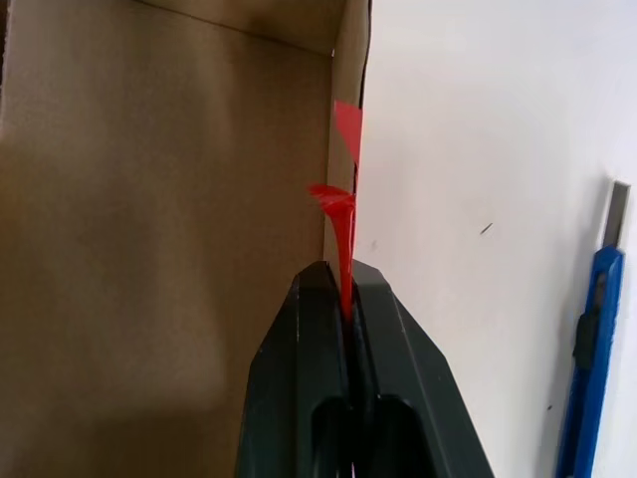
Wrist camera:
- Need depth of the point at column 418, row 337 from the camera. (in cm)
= 6.6
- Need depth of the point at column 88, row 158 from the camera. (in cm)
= 12.2
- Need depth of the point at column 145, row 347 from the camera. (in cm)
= 12.1
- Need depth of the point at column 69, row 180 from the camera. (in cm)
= 12.1
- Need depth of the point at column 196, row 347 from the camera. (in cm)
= 12.3
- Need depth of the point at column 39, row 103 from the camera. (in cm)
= 11.9
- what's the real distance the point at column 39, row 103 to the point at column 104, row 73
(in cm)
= 2.1
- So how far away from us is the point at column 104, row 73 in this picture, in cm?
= 12.4
